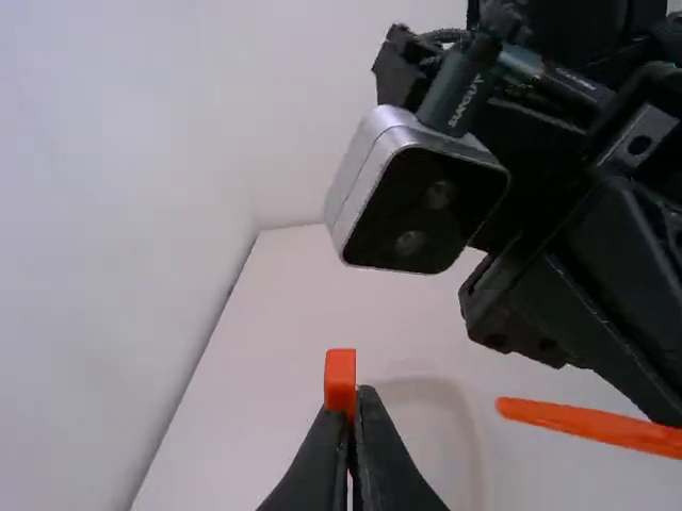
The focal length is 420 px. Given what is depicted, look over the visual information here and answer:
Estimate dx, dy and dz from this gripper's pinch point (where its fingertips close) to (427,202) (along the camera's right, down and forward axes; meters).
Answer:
(0.021, -0.050, 0.022)

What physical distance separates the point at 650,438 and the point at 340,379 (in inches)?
2.59

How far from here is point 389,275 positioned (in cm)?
77.2

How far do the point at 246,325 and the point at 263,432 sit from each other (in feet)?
0.76

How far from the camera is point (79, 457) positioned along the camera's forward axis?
16.73 inches

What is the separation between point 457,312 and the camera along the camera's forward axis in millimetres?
655

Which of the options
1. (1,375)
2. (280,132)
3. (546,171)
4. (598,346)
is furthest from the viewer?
(280,132)

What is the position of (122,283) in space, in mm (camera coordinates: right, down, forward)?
(-287, 30, 520)

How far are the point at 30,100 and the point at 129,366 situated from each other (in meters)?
0.32

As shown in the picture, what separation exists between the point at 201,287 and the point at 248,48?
465 mm

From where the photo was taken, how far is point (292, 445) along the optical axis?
1.639ft

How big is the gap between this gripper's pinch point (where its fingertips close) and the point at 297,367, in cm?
53.6

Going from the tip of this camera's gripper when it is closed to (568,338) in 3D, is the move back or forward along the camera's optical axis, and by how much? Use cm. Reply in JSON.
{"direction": "forward", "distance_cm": 1.8}

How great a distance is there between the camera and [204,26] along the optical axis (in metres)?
0.78

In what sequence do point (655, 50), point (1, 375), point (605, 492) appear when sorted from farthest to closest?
point (605, 492)
point (1, 375)
point (655, 50)

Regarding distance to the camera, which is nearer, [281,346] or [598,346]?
[598,346]

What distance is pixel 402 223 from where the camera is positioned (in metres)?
0.12

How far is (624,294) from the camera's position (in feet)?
0.33

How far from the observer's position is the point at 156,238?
60.3cm

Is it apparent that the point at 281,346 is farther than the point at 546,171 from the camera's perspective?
Yes

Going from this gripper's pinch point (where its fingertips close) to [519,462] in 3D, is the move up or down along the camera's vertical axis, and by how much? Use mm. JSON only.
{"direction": "down", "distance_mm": 180}

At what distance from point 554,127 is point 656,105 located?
2.6 cm

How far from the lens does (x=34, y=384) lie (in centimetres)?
38.8

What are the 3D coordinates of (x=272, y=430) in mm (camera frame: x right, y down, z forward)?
(-98, 216, 523)

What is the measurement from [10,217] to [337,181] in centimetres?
41.1

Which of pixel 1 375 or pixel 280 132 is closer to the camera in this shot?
pixel 1 375

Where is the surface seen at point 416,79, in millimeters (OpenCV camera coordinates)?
(18, -50, 115)
